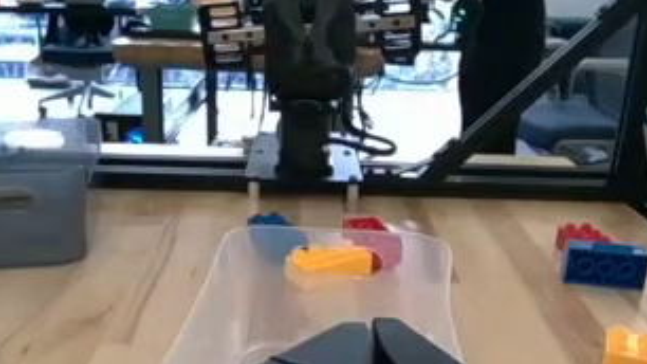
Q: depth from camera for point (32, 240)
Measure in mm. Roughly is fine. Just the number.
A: 548
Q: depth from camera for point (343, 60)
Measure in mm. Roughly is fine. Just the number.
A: 564
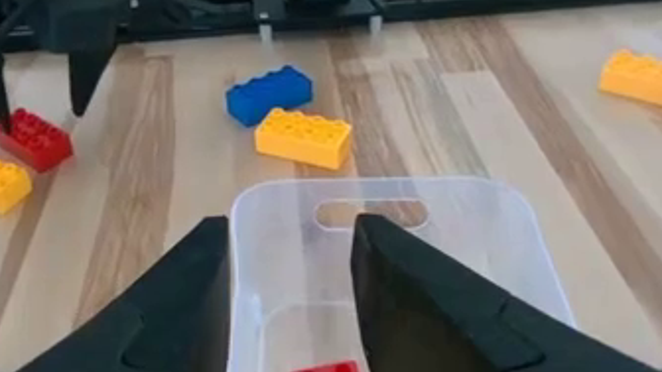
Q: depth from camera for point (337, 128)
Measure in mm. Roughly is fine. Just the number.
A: 464
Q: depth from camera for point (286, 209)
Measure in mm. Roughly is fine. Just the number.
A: 329
